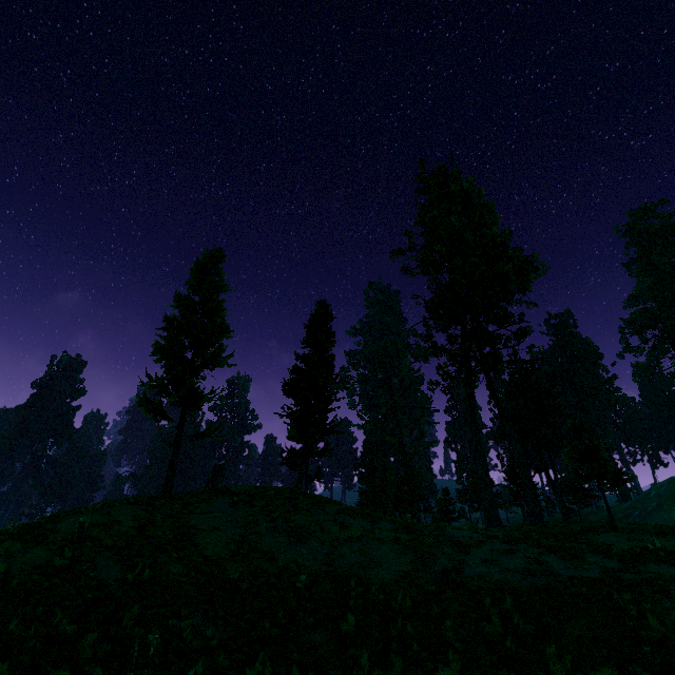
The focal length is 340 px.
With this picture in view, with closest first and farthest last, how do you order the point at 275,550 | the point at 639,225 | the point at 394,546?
the point at 275,550, the point at 394,546, the point at 639,225

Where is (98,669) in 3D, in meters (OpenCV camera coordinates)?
(-3.83, 5.32, 5.41)

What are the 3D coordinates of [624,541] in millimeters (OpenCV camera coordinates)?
(13638, 9684, 16016)

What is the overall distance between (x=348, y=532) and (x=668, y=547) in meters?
13.8

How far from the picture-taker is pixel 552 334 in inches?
2655

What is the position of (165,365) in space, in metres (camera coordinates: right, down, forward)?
(-9.53, 1.54, 18.66)

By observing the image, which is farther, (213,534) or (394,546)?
(394,546)

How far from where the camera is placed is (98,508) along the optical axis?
1421 cm

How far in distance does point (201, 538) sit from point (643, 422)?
95539mm

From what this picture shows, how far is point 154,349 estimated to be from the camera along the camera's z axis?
1914 centimetres

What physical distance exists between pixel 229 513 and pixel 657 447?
304 feet

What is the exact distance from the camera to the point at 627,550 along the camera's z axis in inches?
564

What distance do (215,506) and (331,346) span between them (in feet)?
53.2

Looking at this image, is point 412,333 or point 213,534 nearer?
point 213,534

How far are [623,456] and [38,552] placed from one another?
321 feet

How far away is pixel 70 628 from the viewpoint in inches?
271

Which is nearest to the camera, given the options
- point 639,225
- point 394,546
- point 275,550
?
point 275,550

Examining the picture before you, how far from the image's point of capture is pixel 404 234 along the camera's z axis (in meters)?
40.5

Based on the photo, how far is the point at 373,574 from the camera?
12664 millimetres

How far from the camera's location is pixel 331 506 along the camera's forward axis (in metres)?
19.0

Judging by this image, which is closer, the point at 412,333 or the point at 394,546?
the point at 394,546

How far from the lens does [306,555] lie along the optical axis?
13648 millimetres

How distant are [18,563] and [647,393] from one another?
329ft
